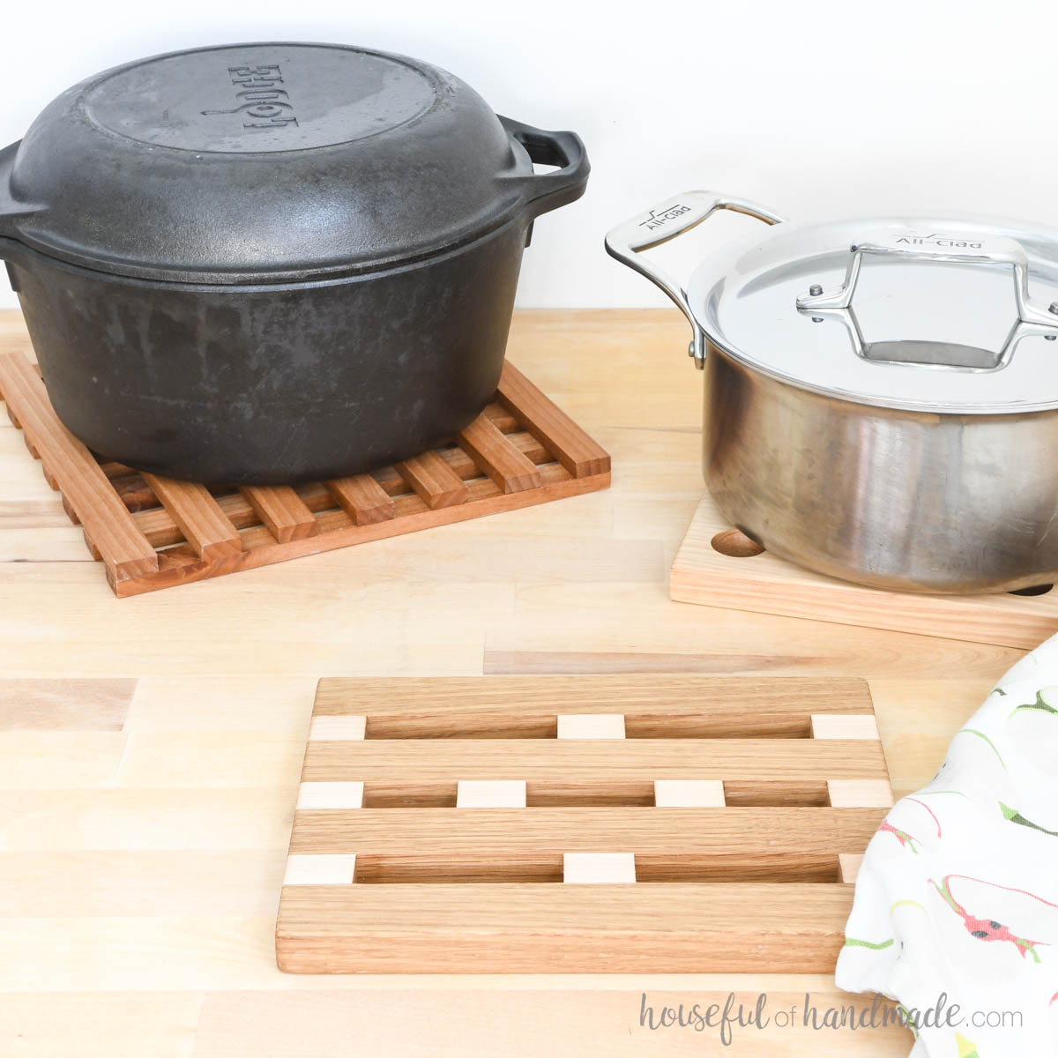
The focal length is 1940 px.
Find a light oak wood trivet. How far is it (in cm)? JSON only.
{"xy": [581, 823], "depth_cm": 74.8}
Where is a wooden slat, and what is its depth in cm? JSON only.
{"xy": [586, 831], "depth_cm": 74.5}
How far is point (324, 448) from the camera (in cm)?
90.1
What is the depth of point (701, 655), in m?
0.850
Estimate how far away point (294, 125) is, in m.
0.881
